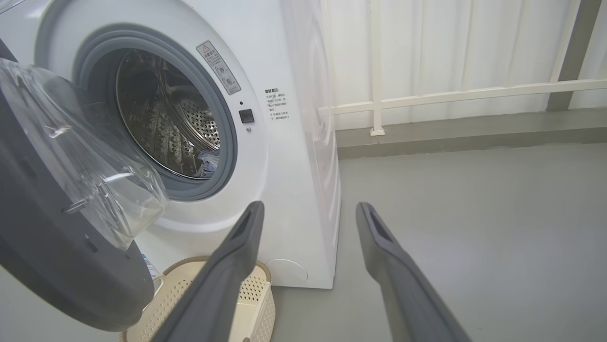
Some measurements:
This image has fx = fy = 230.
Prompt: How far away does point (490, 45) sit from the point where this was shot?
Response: 1020 millimeters

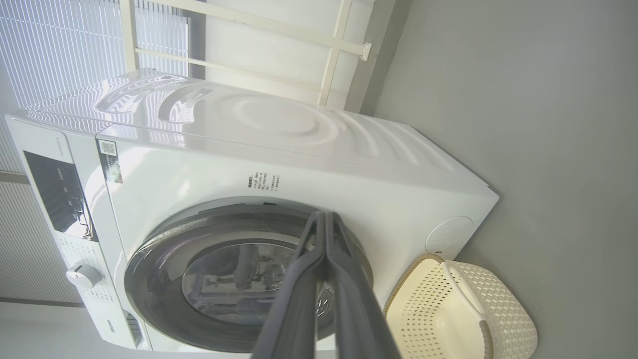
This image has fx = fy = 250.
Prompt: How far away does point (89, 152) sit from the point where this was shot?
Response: 333 millimeters

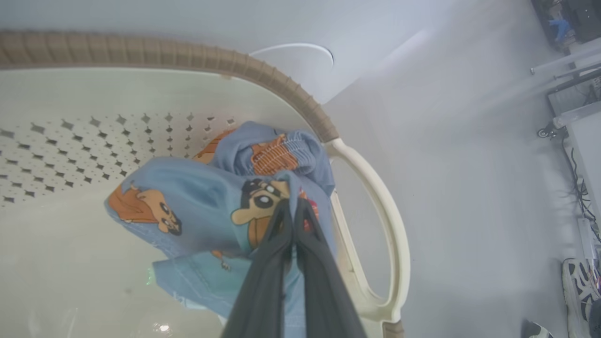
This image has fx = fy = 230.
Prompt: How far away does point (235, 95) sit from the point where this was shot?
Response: 142 millimeters

